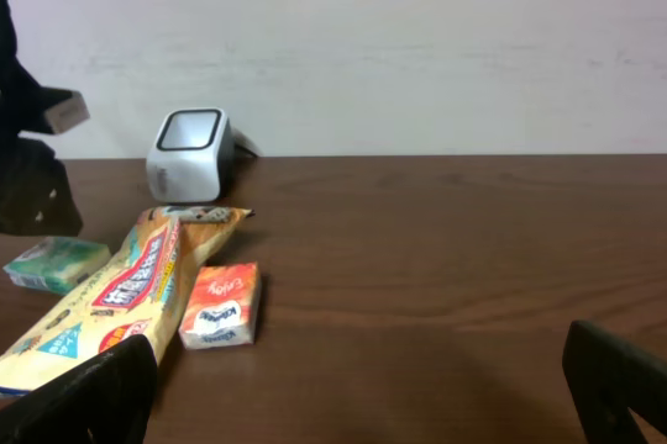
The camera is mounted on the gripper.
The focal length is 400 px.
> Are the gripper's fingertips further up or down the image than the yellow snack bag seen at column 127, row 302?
down
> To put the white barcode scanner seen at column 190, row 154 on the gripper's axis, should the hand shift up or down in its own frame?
down
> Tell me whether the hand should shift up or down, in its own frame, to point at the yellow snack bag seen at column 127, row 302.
down
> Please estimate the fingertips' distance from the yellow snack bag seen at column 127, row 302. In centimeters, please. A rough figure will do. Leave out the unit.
27
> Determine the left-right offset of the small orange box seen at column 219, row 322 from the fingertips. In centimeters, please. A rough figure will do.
left: 10
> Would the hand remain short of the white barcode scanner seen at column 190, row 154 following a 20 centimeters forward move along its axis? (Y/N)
Y
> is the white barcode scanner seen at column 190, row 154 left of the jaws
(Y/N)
Y
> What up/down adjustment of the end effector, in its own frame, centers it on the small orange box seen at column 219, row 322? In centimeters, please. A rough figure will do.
down: 12
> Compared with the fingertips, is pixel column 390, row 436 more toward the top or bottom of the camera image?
bottom
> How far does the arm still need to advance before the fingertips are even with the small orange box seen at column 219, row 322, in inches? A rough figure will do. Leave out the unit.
6
